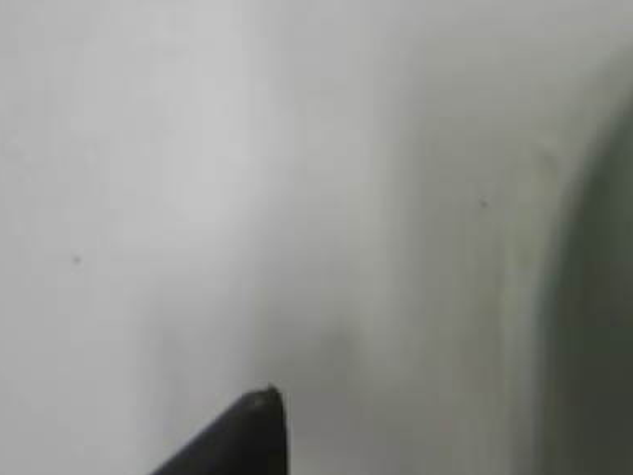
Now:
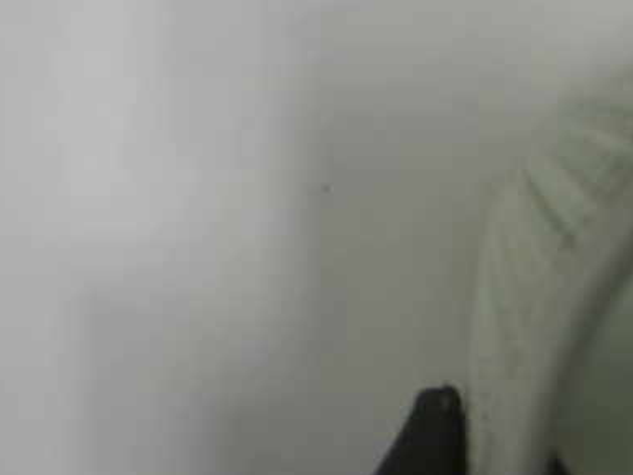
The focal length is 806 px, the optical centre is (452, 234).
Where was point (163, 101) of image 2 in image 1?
[297, 126]
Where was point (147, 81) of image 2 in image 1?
[279, 106]
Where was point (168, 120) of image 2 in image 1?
[303, 146]
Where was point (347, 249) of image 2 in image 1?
[499, 271]
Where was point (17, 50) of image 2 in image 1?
[148, 86]
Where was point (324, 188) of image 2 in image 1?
[470, 206]
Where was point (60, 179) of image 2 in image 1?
[199, 218]
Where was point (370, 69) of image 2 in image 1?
[513, 71]
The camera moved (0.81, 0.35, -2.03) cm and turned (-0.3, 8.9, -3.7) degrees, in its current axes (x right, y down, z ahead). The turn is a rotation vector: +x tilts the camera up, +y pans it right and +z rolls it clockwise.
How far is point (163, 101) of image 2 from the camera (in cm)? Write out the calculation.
In image 1: (297, 126)
Lens distortion: small
Corrected for the turn = (297, 126) rotated by (0.3, -8.9, 3.7) degrees = (170, 103)
Disparity in x = 170 − 163 = 7 px, too small to triangulate
Depth by eye ≈ 19.1 cm
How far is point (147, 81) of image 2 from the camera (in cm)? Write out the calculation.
In image 1: (279, 106)
Lens distortion: small
Corrected for the turn = (279, 106) rotated by (0.3, -8.9, 3.7) degrees = (152, 80)
Disparity in x = 152 − 147 = 5 px, too small to triangulate
Depth by eye ≈ 18.9 cm
